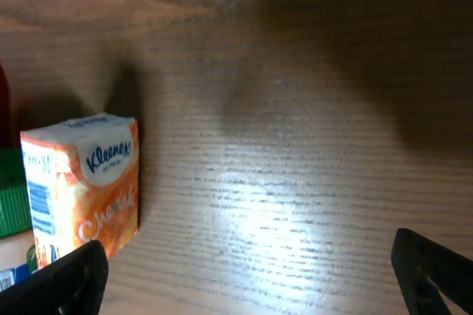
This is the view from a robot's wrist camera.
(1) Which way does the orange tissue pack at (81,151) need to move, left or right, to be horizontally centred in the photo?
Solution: Right
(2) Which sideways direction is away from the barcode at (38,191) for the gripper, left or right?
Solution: Right
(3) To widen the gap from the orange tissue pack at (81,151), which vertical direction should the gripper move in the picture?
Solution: Down
